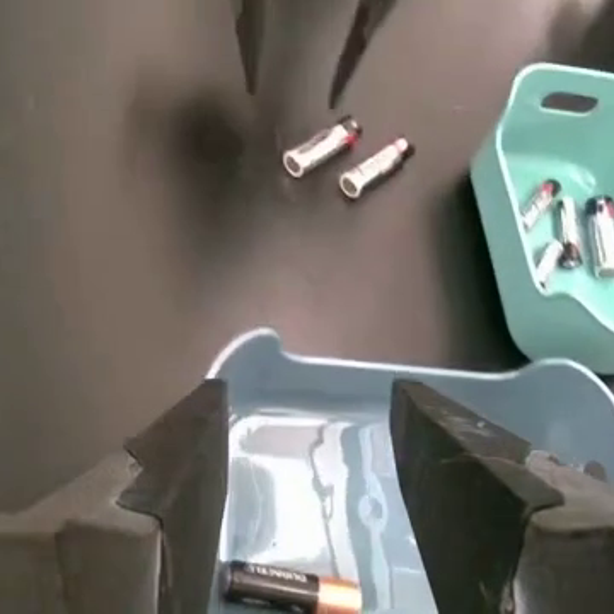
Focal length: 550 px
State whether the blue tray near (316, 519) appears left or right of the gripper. right
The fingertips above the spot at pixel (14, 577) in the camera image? Yes.
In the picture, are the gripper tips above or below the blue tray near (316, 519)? Above.
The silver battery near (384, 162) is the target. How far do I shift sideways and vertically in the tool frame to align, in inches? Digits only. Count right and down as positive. 2.5, -1.0
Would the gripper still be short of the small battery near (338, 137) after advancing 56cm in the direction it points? No.
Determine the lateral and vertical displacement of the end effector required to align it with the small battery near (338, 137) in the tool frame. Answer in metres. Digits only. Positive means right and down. 0.038, -0.037
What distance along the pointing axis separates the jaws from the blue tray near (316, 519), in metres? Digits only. 0.076
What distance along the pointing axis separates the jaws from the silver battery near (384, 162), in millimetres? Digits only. 218
